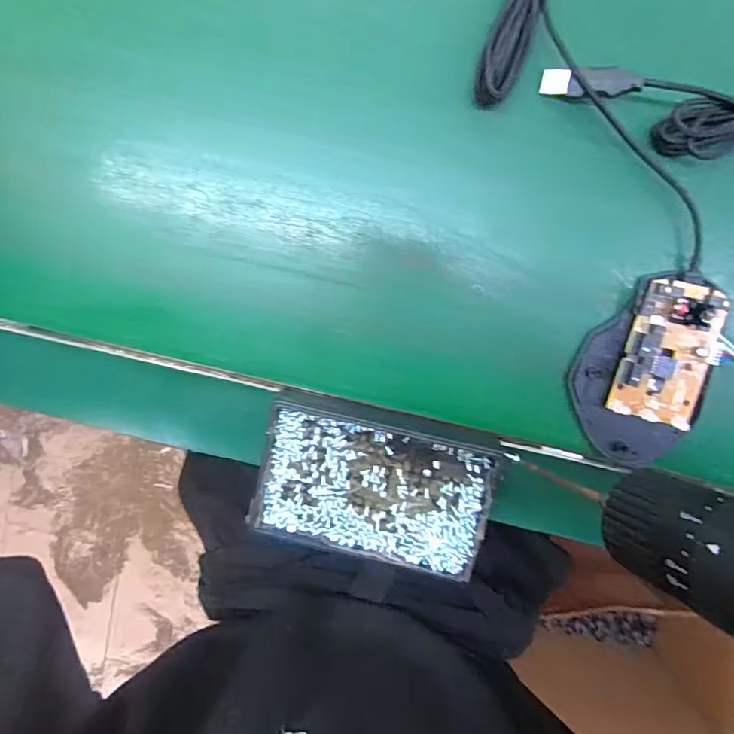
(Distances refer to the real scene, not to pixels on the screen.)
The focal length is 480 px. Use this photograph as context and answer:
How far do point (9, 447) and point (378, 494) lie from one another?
3.839 feet

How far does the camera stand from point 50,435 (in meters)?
1.083

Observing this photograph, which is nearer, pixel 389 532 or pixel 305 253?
pixel 305 253

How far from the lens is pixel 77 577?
115.0 cm

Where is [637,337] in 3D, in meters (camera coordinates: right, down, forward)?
(0.150, -0.019, 0.283)

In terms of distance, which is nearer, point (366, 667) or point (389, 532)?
point (389, 532)

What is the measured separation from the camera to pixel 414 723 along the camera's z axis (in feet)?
1.013

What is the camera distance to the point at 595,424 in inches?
11.90

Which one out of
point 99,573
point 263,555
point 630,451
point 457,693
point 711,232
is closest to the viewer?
point 711,232

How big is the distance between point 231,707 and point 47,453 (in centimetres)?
104.9

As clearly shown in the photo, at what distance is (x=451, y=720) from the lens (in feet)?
1.037

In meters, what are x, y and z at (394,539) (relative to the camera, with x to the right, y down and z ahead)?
(0.014, 0.106, 0.312)

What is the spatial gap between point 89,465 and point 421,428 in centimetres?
108.2

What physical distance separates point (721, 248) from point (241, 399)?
0.289 metres

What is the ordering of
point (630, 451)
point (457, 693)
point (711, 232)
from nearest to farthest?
1. point (711, 232)
2. point (630, 451)
3. point (457, 693)

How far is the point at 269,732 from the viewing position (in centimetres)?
27.7

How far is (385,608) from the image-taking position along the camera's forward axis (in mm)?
387

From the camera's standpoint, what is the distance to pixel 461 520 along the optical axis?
1.001 ft

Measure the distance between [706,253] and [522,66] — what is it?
0.145 metres

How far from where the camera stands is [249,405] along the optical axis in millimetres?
294

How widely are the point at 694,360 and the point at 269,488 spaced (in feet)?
0.848

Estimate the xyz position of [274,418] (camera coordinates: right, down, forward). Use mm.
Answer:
(-57, 30, 286)
